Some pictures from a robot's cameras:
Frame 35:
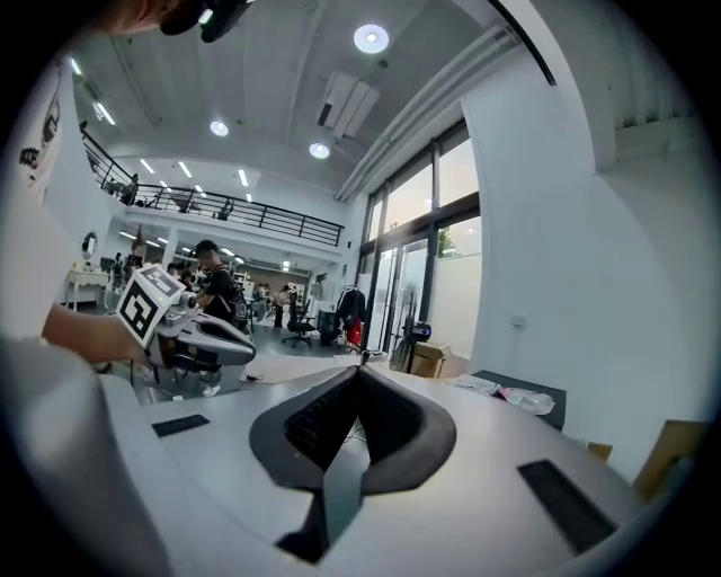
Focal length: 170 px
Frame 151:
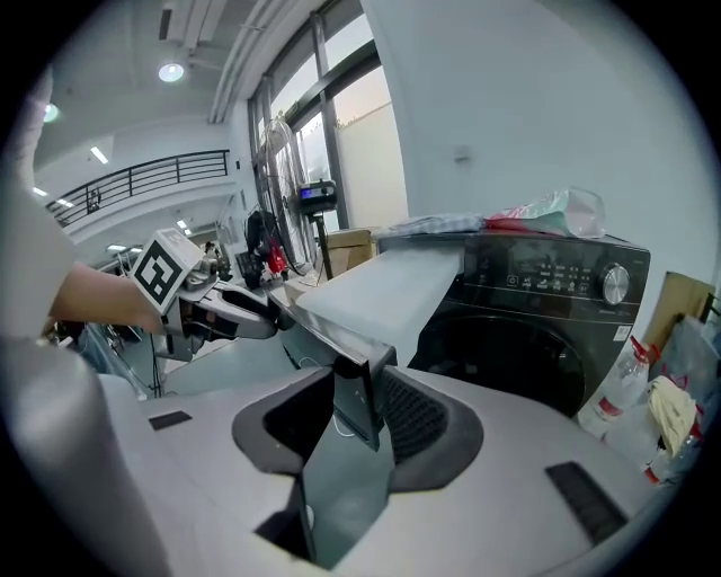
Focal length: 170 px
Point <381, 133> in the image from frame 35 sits 2.93 m from the camera.
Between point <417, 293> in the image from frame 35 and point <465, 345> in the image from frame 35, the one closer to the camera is point <465, 345> in the image from frame 35.
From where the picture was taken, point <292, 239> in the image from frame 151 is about 2.86 m away.
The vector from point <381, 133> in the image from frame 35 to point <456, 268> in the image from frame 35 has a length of 3.31 m.
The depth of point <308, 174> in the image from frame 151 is 2.05 m.
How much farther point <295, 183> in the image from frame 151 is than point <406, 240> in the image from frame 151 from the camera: 1.89 m.
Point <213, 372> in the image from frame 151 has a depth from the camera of 1.13 m.
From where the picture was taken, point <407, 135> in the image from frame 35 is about 2.75 m away.
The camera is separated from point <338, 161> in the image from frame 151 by 1.67 m.
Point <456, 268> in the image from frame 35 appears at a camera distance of 2.07 m.
